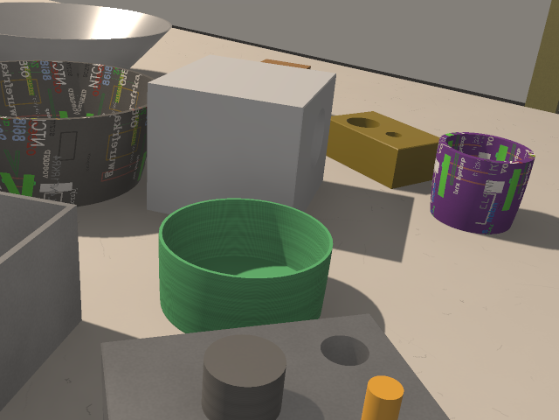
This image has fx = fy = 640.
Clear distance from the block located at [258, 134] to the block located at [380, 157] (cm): 3
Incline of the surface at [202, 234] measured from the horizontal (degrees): 88
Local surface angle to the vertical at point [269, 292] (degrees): 1
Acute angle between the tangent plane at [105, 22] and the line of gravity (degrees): 43
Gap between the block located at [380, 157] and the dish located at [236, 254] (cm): 12
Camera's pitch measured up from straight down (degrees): 66
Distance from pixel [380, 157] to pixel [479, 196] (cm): 8
